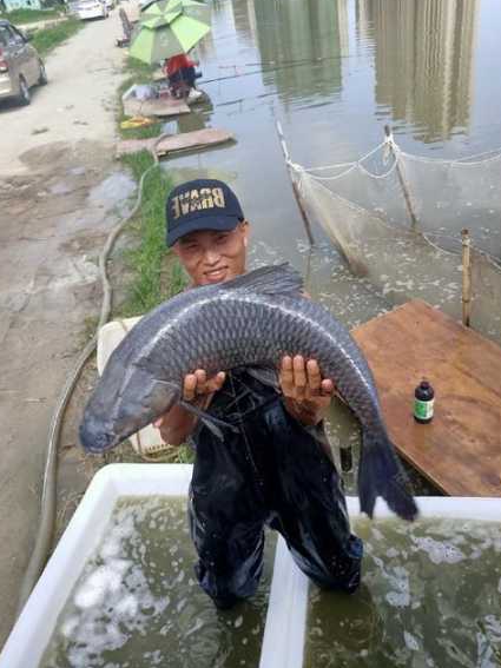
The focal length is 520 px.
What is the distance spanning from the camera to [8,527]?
4.41m

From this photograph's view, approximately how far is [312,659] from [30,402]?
13.2 ft

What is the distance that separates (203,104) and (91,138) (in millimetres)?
4271

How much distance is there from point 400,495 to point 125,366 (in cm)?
139

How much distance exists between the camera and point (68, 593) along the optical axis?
353 centimetres

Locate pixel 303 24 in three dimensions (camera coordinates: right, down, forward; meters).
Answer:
(2.71, -15.86, 26.19)

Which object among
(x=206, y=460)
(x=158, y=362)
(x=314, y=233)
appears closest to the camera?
(x=158, y=362)

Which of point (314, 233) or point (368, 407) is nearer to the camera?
point (368, 407)

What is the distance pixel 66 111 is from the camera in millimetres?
17922

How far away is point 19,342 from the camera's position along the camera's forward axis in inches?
265

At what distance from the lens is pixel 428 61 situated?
54.0 feet

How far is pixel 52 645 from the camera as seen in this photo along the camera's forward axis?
3316mm

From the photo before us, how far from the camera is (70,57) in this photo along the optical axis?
93.4 feet

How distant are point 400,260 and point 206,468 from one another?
17.0 feet

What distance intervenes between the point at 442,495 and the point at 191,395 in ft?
8.84

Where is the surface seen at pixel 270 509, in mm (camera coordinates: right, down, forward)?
(111, 969, 2869)

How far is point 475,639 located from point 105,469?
2.76 metres

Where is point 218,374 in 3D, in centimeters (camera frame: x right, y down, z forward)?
(-14, 18, 232)

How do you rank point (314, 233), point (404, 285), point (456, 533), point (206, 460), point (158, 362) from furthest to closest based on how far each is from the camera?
point (314, 233)
point (404, 285)
point (456, 533)
point (206, 460)
point (158, 362)

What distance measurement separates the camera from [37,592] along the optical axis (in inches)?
132

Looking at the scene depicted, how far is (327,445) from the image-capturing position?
8.79 ft

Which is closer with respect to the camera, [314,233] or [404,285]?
[404,285]

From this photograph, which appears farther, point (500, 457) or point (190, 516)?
point (500, 457)
